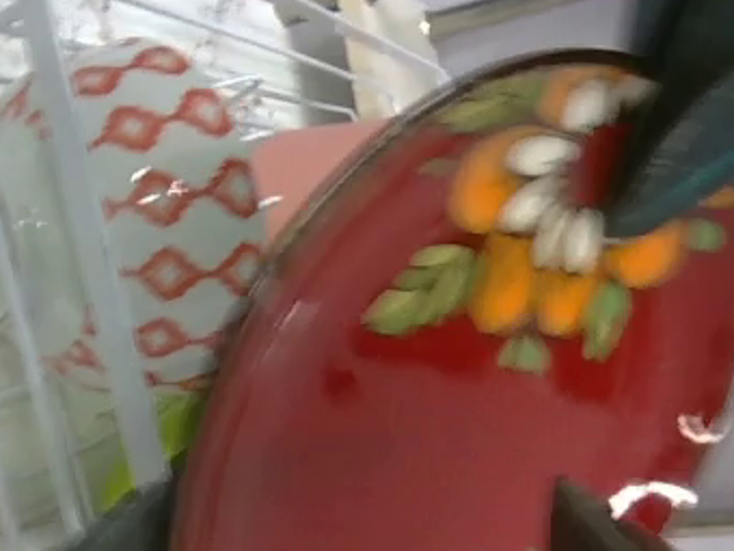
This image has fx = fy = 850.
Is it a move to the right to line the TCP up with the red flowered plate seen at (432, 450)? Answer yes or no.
yes

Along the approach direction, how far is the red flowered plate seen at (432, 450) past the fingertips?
about 24 millimetres

